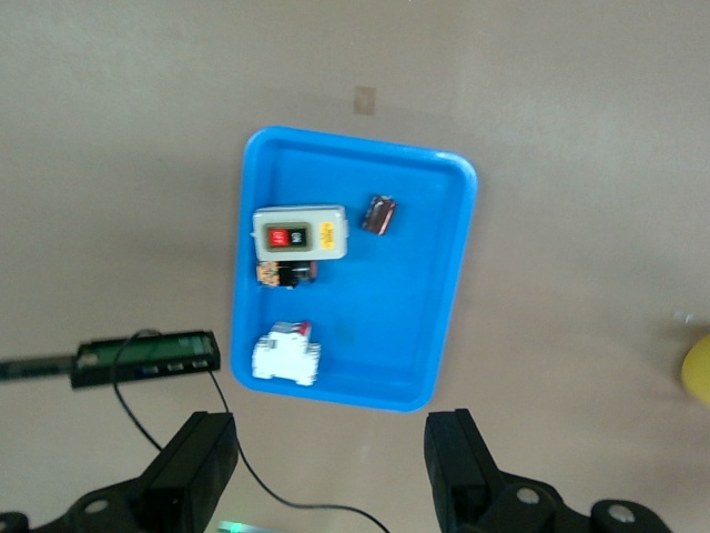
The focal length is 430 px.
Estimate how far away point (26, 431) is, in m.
0.63
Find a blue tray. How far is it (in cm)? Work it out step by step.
Location: (378, 304)
Edges: (326, 400), (365, 140)
Size in the image = √((365 − 326)² + (400 − 140)²) = 263 px
True size ≈ 32.8 cm
Distance from the camera = focal length × true size / size in the image = 430 × 32.8 / 263 = 53.6 cm
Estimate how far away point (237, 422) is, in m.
0.61
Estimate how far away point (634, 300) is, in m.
0.54
